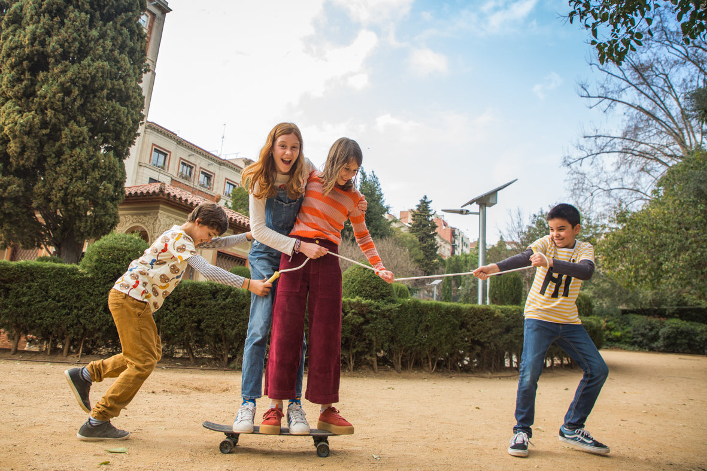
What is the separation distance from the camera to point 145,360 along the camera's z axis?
2.88 m

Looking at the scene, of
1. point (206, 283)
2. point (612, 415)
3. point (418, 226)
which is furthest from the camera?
point (418, 226)

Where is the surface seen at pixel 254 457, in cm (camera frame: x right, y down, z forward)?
(-58, 130, 257)

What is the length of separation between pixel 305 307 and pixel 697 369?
15.4m

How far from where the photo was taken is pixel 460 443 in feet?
11.1

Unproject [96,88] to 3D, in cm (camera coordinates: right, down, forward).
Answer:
(-770, -439, 1307)

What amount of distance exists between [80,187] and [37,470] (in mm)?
12291

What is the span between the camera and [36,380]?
535cm

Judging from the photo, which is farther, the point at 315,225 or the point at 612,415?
the point at 612,415

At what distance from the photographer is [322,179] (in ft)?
9.80

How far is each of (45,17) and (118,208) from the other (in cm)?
605

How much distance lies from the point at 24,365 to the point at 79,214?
288 inches

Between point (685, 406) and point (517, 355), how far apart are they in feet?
12.7

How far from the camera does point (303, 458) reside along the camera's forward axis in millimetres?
2637

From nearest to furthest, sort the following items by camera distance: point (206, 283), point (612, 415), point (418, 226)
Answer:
point (612, 415), point (206, 283), point (418, 226)

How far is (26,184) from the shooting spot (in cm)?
1245

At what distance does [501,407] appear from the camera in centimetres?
587

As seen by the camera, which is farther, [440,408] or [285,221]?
[440,408]

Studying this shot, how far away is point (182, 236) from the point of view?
9.87 feet

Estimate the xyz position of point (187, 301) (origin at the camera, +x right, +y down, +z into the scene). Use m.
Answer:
(-2.83, 1.12, 7.43)

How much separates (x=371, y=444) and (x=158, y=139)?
3277cm

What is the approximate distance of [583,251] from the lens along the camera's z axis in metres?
3.44

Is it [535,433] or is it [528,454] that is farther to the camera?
[535,433]
